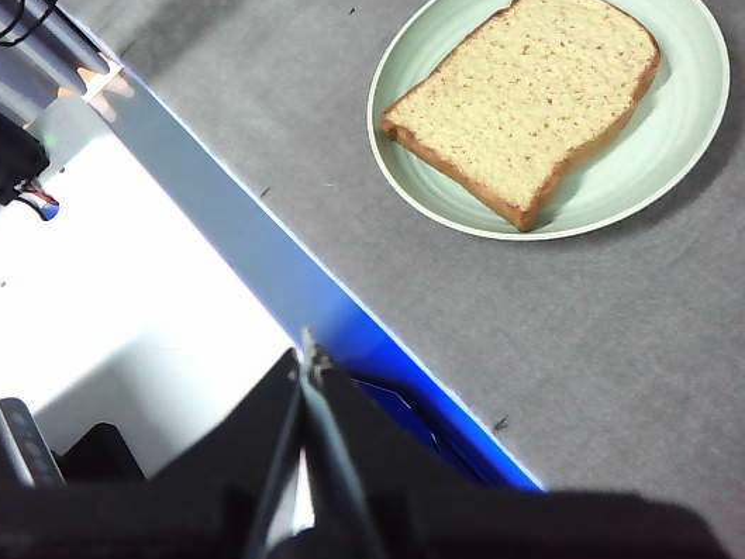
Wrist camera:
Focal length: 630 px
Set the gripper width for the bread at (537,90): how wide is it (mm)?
Approximately 140 millimetres.

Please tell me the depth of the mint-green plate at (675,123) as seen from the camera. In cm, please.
That's 35.3 centimetres.

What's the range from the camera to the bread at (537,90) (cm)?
About 37.2 centimetres from the camera.

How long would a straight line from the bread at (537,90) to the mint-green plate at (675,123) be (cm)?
About 7.5 centimetres, straight-line.

